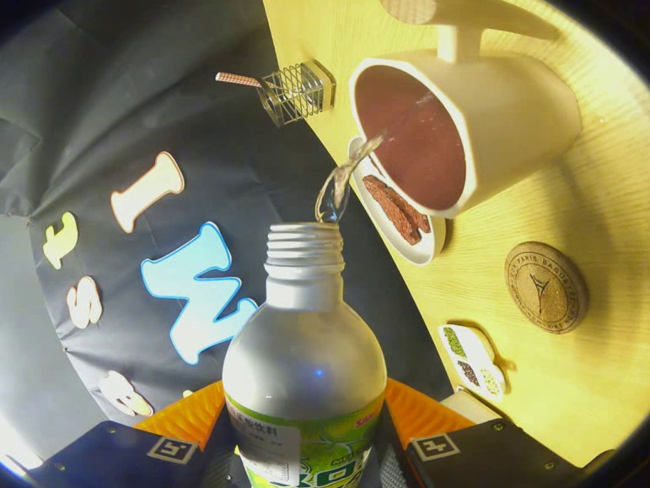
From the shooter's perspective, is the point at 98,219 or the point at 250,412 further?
the point at 98,219

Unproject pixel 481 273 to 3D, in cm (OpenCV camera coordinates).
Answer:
(16.7, 3.2, 25.9)

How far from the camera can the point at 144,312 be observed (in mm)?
628

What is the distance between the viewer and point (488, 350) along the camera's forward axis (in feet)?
0.944

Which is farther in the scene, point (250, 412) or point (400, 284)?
point (400, 284)

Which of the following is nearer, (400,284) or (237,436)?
(237,436)

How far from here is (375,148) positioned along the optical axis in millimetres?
139

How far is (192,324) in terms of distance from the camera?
0.613 metres

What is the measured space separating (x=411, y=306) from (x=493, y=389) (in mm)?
318

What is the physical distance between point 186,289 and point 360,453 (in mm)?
651

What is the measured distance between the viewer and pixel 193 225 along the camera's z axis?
2.096 feet

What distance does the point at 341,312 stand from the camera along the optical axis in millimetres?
96

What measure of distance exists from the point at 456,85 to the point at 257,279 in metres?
0.604

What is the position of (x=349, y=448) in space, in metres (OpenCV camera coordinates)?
(0.012, 0.090, 0.078)

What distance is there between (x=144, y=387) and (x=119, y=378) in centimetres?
12.7

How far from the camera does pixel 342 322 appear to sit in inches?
3.67

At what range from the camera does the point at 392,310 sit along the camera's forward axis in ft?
1.964
